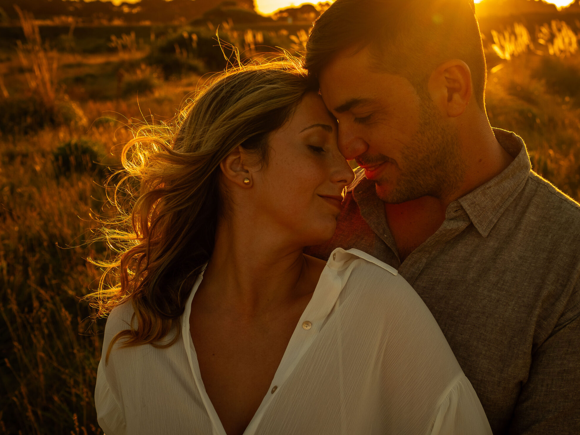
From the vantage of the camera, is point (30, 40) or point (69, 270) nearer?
point (69, 270)

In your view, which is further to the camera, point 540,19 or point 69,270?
point 540,19

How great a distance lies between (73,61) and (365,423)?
17364 mm

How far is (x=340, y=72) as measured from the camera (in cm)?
229

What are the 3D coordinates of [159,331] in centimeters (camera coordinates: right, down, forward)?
(-52, 46, 203)

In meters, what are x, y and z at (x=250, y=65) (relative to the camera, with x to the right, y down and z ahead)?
(-0.19, -0.72, 2.41)

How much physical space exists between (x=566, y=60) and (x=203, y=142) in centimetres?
1215

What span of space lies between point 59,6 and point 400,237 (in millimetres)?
49033

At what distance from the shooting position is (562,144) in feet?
21.4

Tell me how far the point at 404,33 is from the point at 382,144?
0.51m

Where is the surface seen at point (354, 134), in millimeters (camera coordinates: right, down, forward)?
(293, -373, 2273)

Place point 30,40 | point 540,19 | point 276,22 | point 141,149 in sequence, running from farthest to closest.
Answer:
point 276,22 → point 540,19 → point 30,40 → point 141,149

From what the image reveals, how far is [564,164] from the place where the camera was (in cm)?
556

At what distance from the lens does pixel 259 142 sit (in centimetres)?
213

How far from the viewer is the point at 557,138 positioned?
6.75 meters

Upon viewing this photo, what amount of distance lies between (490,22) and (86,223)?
23.2 metres

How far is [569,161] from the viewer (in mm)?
5760

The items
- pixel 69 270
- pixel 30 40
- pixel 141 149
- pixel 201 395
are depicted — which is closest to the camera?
pixel 201 395

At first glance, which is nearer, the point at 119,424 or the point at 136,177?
the point at 119,424

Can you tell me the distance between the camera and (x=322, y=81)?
2.33 m

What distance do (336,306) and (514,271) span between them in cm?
76

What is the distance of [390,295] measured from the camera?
5.93 ft

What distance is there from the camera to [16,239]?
452 cm
